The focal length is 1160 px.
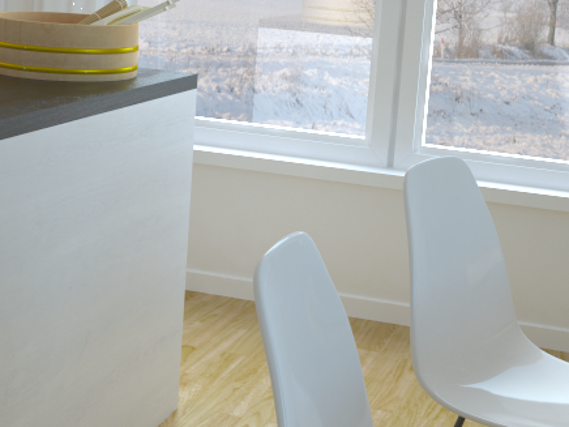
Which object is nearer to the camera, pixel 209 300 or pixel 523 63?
pixel 523 63

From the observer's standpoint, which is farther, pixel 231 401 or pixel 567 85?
pixel 567 85

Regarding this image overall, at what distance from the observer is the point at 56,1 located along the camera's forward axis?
420cm

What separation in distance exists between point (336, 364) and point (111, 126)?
106 cm

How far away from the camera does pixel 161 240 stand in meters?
3.04

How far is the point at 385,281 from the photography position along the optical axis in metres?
4.15

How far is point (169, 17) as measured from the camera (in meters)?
4.30

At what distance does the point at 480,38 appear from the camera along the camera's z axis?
3.97 metres

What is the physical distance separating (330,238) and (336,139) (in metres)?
0.36

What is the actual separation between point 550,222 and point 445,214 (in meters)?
1.61

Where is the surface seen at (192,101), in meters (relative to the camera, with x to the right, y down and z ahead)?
(-0.25, -0.30, 3.10)

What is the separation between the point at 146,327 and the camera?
303cm

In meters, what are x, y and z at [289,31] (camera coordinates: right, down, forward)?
(0.02, -0.66, 4.17)

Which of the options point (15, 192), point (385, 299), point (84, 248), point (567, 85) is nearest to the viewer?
point (15, 192)

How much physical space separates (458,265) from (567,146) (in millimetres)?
1648

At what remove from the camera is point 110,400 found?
113 inches

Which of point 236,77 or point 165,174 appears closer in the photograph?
point 165,174

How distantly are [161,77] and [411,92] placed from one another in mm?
1321

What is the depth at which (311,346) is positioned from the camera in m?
1.75

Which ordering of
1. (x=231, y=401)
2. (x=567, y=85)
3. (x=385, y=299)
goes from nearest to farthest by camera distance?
(x=231, y=401) → (x=567, y=85) → (x=385, y=299)

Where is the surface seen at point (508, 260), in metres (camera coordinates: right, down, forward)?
(0.77, 0.16, 4.00)

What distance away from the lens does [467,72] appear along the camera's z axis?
13.1 feet

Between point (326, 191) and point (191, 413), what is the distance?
3.74 ft
